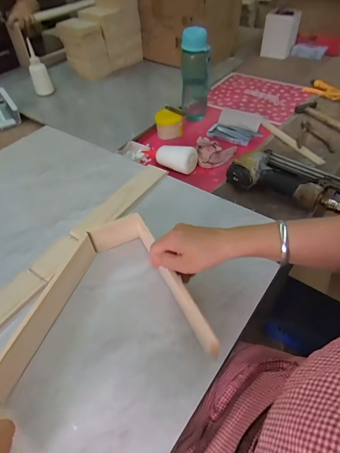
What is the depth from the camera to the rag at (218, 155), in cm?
73.8
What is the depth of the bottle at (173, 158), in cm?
74.5
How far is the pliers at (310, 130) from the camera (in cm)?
79.8
